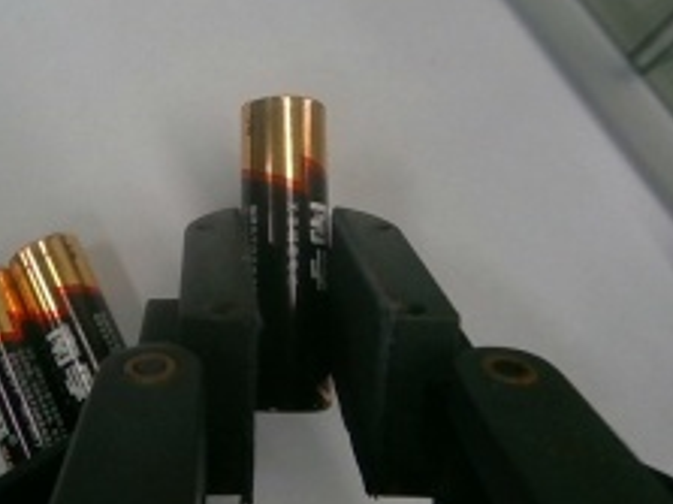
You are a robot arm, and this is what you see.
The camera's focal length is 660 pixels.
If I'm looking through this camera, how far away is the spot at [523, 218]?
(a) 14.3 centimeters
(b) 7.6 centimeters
a
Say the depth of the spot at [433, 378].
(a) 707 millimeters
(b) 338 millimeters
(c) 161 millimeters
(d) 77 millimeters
d
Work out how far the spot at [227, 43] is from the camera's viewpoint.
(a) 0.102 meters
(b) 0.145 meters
b
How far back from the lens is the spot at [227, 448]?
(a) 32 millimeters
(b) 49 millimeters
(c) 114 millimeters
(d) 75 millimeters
d
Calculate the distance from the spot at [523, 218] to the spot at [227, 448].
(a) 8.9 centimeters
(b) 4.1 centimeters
a
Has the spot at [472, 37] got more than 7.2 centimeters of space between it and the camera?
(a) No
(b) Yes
b
